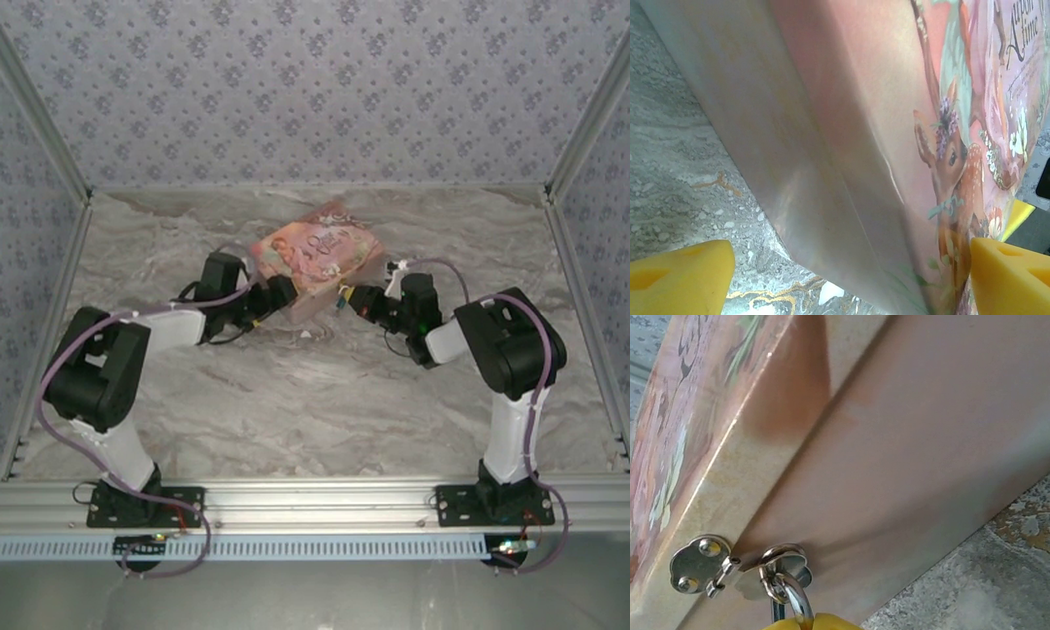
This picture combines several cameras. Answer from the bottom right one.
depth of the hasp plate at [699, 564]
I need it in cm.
Looks like 8.6 centimeters.

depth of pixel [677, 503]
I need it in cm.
Looks like 8.5 centimeters.

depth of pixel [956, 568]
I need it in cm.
Looks like 12.2 centimeters.

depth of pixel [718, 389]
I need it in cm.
Looks like 8.1 centimeters.

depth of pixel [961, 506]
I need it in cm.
Looks like 10.7 centimeters.

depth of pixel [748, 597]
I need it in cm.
Looks like 10.7 centimeters.

